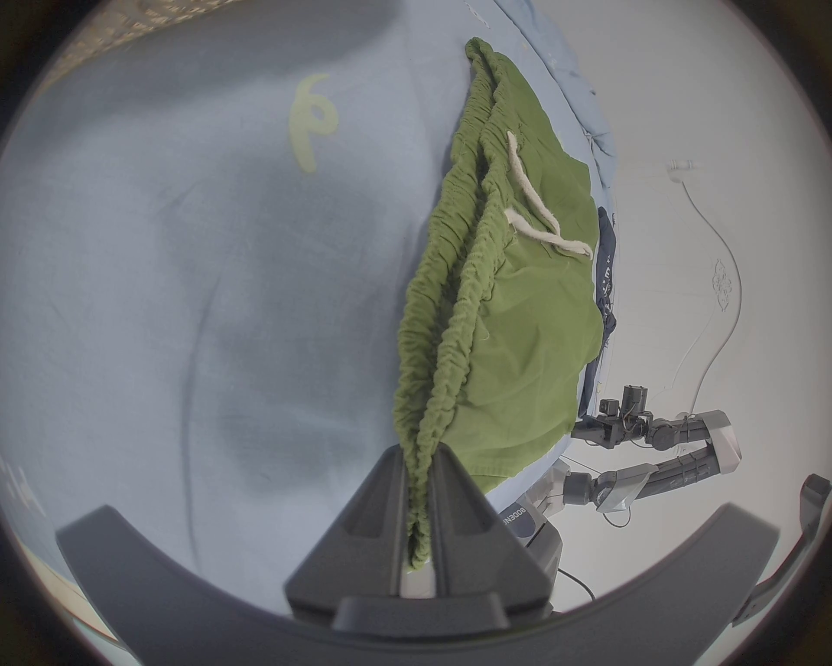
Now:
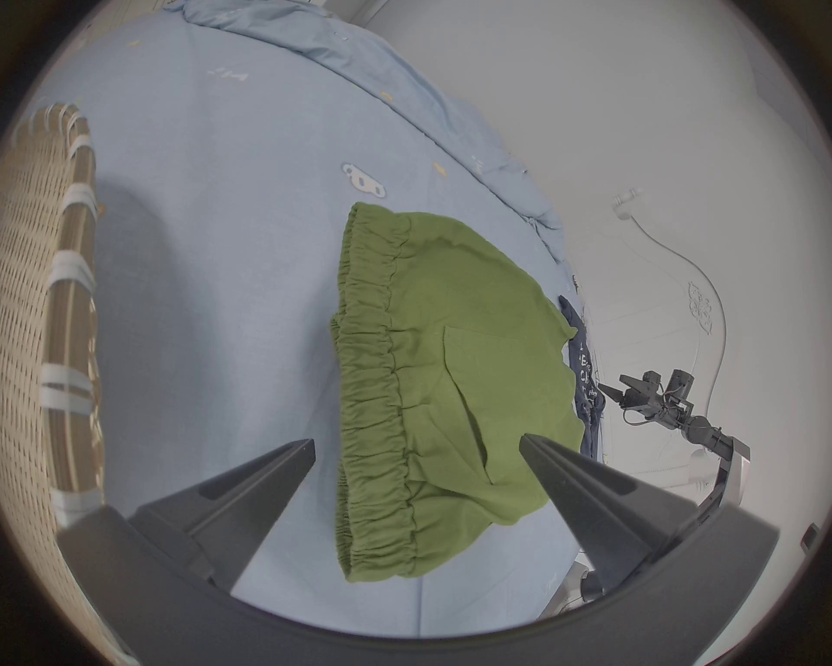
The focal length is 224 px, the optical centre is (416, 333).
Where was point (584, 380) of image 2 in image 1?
[603, 290]
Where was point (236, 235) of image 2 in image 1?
out of view
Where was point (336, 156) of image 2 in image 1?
out of view
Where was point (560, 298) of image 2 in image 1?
[600, 208]
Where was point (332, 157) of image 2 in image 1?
out of view
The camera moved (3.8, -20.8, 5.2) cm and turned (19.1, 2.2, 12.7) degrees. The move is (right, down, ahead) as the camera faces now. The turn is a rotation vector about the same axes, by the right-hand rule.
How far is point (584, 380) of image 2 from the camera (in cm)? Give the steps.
Same point in image 1: (603, 290)
Lens distortion: too large to triangulate
Depth ≈ 58.7 cm
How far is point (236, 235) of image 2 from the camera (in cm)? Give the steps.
Same point in image 1: out of view, so can't triangulate
Depth ≈ 10.8 cm
